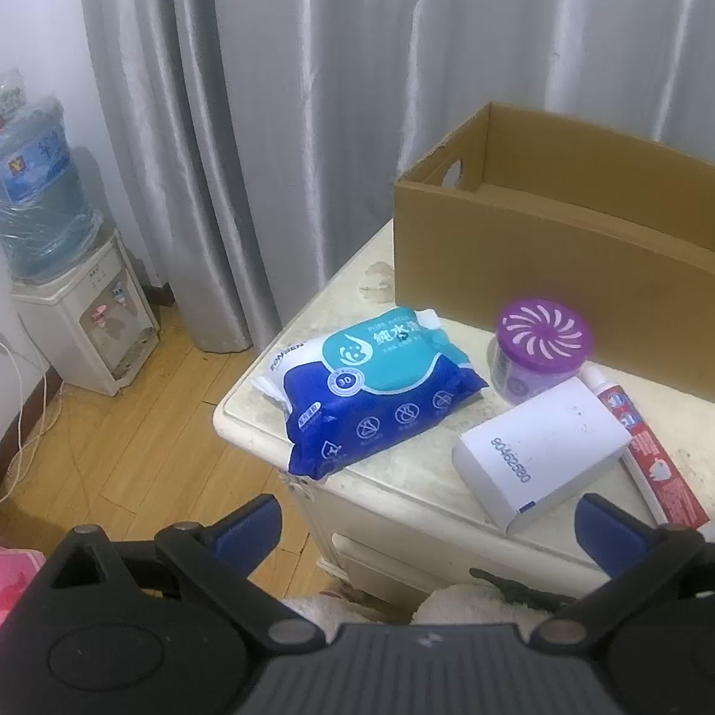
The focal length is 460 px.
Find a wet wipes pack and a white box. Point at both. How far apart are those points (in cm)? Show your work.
Wet wipes pack: pixel (372, 391), depth: about 28.1 cm
White box: pixel (541, 452), depth: about 28.0 cm
Difference in the image plane: about 11.1 cm
Depth difference = 28.1 - 28.0 = 0.1 cm
Straight-line distance = sqrt(difference in the image plane^2 + depth difference^2) = sqrt(11.1^2 + 0.1^2) = 11.1 cm
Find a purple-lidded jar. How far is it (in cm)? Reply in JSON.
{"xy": [544, 342], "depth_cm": 32.0}
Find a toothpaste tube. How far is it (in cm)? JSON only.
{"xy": [652, 452], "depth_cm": 29.8}
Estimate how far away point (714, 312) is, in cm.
28.6
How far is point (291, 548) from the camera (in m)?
0.87
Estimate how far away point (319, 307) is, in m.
0.42
